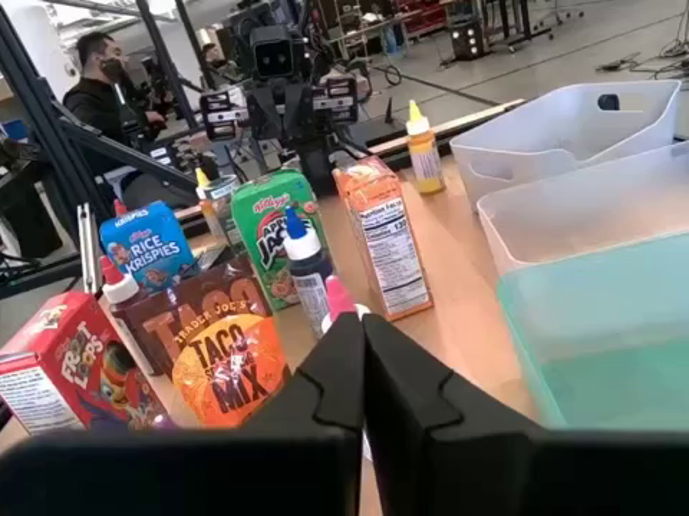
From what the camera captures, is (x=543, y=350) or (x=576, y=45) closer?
(x=543, y=350)

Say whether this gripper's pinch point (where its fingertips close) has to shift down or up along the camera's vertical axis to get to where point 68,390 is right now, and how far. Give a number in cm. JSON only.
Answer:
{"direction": "down", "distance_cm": 6.2}

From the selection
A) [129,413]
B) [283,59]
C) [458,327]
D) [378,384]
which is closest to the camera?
[378,384]

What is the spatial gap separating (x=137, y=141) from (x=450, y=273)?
1994mm

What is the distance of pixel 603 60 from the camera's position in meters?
4.08

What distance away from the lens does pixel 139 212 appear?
1.506ft

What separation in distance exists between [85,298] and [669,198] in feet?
1.47

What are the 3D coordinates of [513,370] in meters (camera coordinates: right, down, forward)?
(0.111, 0.074, 0.313)

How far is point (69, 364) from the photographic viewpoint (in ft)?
0.92

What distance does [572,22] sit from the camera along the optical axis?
5.80 metres

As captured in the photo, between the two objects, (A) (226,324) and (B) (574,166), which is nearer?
(A) (226,324)

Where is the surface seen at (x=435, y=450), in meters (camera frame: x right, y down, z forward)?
(0.011, 0.024, 0.058)

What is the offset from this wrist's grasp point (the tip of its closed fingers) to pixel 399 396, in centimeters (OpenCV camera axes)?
(0.4, 0.3, -3.8)

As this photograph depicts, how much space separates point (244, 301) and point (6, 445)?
302mm

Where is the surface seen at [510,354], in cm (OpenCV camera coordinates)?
(11.3, 6.6, 32.5)

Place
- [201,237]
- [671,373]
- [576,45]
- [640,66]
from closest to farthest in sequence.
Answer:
[671,373], [201,237], [640,66], [576,45]

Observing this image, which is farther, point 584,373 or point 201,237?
point 201,237

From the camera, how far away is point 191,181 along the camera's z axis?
0.73m

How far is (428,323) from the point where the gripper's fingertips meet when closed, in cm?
28.1

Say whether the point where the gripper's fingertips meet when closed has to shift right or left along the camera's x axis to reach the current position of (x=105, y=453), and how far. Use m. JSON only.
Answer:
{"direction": "left", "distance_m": 0.022}

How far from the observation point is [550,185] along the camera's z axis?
0.38m

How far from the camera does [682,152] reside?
362mm

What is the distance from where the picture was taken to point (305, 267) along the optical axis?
361mm

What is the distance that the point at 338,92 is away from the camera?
544 millimetres

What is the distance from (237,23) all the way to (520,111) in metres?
0.35

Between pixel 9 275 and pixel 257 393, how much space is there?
72.3 cm

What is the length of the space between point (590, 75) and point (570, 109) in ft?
12.73
